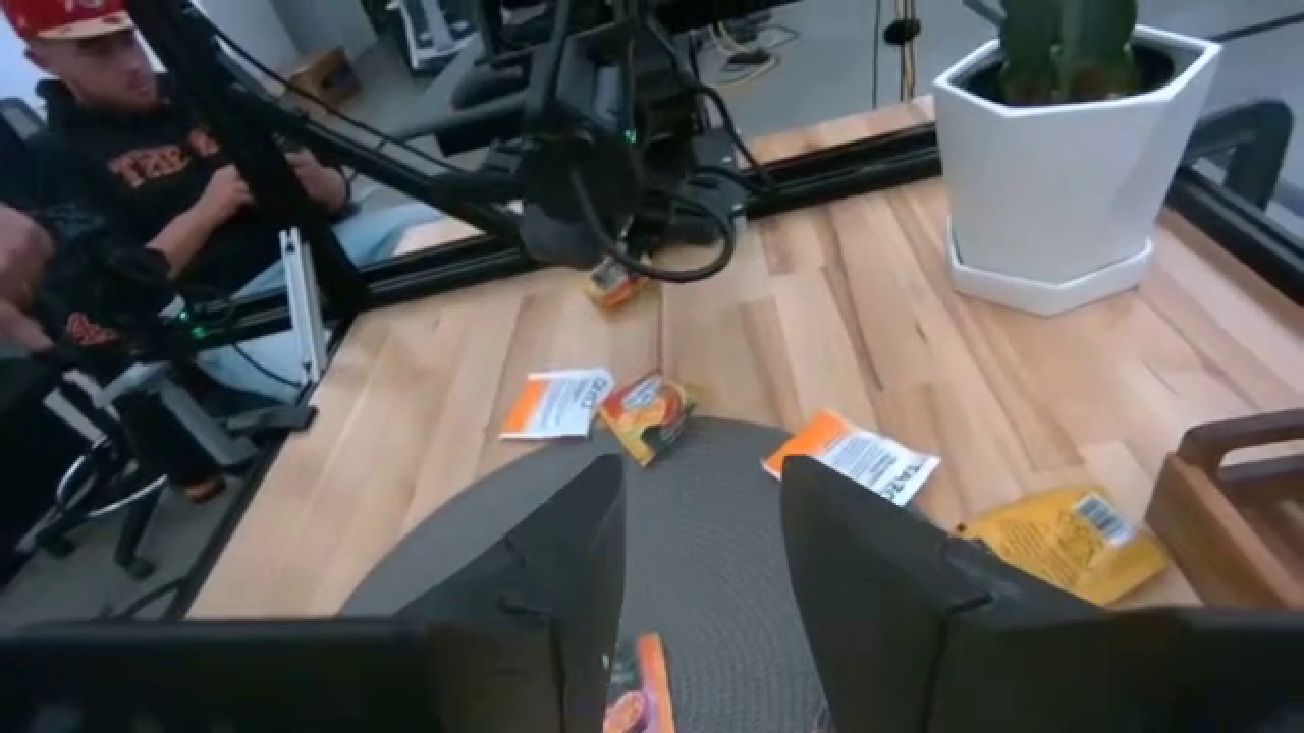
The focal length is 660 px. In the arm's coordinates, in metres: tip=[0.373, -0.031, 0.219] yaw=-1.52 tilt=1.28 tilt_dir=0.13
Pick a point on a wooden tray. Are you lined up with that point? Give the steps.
Wooden tray: pixel (1225, 516)
Going straight down, the gripper lands: below the image
Gap right in the image ~ 0.180 m
Gap up in the image ~ 0.096 m
Image right, in the arm's axes = (cos(yaw), sin(yaw)) = (cos(-1.52), sin(-1.52)) = (0.051, -0.999)
Image up, in the arm's axes = (-sin(yaw), cos(yaw)) = (0.999, 0.051)
Move = gap right * image right + gap up * image up = 0.180 * (0.051, -0.999) + 0.096 * (0.999, 0.051) = (0.105, -0.175) m
Goal = tip + move = (0.373, -0.031) + (0.105, -0.175) = (0.478, -0.206) m
Distance to move = sqrt(0.105**2 + (-0.175)**2) = 0.204 m
Lined up (within 0.02 m)? 0.204 >= 0.02, so no
